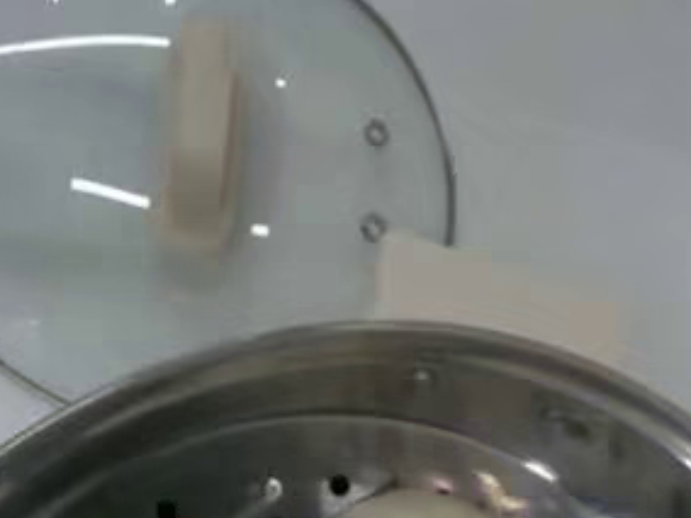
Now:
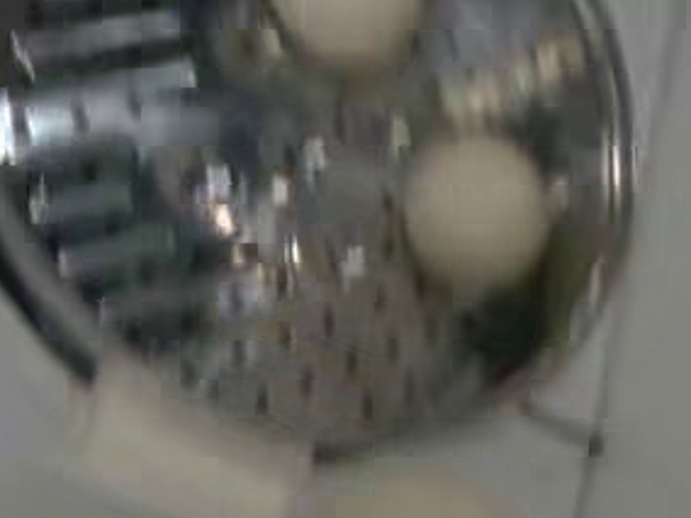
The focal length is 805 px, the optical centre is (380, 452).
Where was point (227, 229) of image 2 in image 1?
out of view
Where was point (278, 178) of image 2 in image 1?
out of view
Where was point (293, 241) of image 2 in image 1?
out of view
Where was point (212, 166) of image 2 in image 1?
out of view
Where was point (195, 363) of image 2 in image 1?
out of view
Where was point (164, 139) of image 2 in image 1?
out of view
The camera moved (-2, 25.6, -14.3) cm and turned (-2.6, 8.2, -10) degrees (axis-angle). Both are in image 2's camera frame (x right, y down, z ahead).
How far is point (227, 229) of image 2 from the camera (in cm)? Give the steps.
Same point in image 1: out of view, so can't triangulate
Estimated depth ≈ 36.2 cm
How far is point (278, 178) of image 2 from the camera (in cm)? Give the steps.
Same point in image 1: out of view, so can't triangulate
Estimated depth ≈ 37.4 cm
